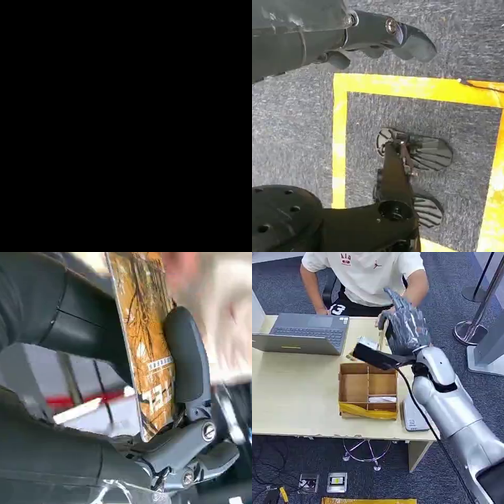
> How far away does the point at (205, 283) sit from the point where this was shot?
A) 1086 mm
B) 364 mm
C) 524 mm
D) 755 mm
D
> Depth estimate for the point at (219, 328), please.
A) 754 mm
B) 1314 mm
A
> The point at (238, 338) — depth?
A) 1935 mm
B) 727 mm
C) 1186 mm
D) 446 mm
B
> What depth does the camera see the point at (209, 295) at?
A) 1133 mm
B) 2554 mm
C) 1701 mm
D) 755 mm
D
